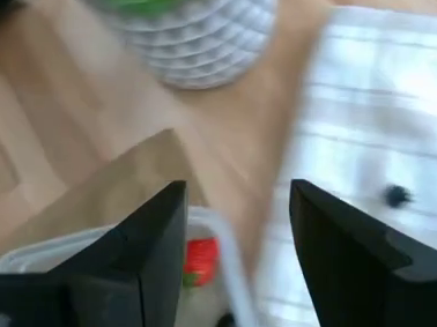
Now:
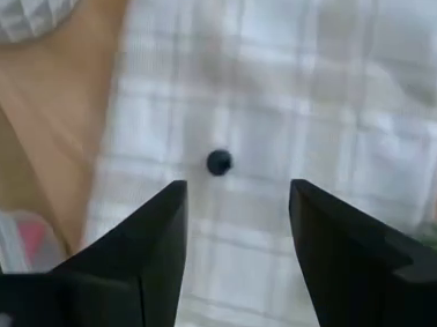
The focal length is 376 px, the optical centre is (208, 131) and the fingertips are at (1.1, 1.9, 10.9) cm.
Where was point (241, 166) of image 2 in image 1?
[414, 203]
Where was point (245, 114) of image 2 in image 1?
[416, 159]
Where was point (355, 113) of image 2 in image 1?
out of view
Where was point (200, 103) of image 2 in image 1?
[374, 146]
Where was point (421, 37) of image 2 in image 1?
out of view
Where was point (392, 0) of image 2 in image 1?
out of view
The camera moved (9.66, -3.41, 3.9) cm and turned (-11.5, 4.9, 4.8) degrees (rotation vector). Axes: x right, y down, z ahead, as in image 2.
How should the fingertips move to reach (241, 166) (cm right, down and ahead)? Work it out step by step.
In image 1: (414, 203)
Lens distortion: small
Corrected for the turn = (414, 203) rotated by (11.5, -4.9, -4.8) degrees = (373, 110)
Parallax in x = 373 − 241 = 132 px
Pixels from centre = 373 − 208 = 165 px
Depth = (focal length × move right − pixels from centre × move ahead) ÷ parallax = (376 × 9.66 − 165 × 3.9) ÷ 132 = (3632.16 − 643.5) ÷ 132 = 2988.66 ÷ 132 = 22.6 cm
Right of the camera = (x − centre x) × depth ÷ focal length = (241 − 208) × 22.6 ÷ 376 = 2.0 cm
Down from the camera = (y − centre y) × depth ÷ focal length = (166 − 131) × 22.6 ÷ 376 = 2.1 cm
Offset = (right, down, depth) − fingertips = (2.0, 2.1, 22.6) − (1.1, 1.9, 10.9) = (0.9, 0.2, 11.7) cm
Is that point where the fingertips would close? no
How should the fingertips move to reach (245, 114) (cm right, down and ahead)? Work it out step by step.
In image 1: (416, 159)
Lens distortion: small
Corrected for the turn = (416, 159) rotated by (11.5, -4.9, -4.8) degrees = (376, 68)
Parallax in x = 376 − 245 = 131 px
Pixels from centre = 376 − 208 = 168 px
Depth = (focal length × move right − pixels from centre × move ahead) ÷ parallax = (376 × 9.66 − 168 × 3.9) ÷ 131 = (3632.16 − 655.2) ÷ 131 = 2976.96 ÷ 131 = 22.7 cm
Right of the camera = (x − centre x) × depth ÷ focal length = (245 − 208) × 22.7 ÷ 376 = 2.2 cm
Down from the camera = (y − centre y) × depth ÷ focal length = (114 − 131) × 22.7 ÷ 376 = -1.0 cm
Offset = (right, down, depth) − fingertips = (2.2, -1.0, 22.7) − (1.1, 1.9, 10.9) = (1.1, -2.9, 11.8) cm
Is that point where the fingertips would close? no
